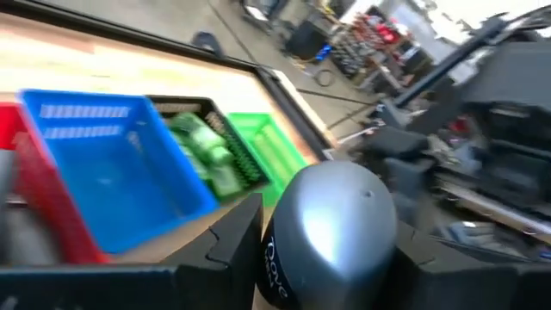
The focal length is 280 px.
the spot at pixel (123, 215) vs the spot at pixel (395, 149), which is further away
the spot at pixel (123, 215)
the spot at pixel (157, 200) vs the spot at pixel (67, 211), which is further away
the spot at pixel (157, 200)
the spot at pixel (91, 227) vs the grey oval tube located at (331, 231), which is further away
the spot at pixel (91, 227)
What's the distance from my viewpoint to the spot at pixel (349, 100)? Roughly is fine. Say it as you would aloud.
one hundred thirty-eight inches
